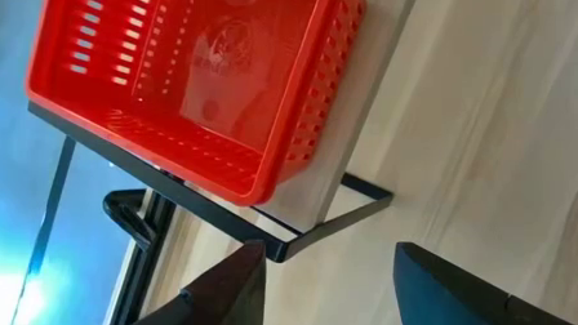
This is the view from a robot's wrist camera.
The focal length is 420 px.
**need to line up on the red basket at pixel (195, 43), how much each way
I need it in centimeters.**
7.0 left, 5.3 up

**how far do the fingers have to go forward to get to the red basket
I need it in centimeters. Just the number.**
15.6

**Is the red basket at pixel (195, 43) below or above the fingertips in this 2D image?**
above

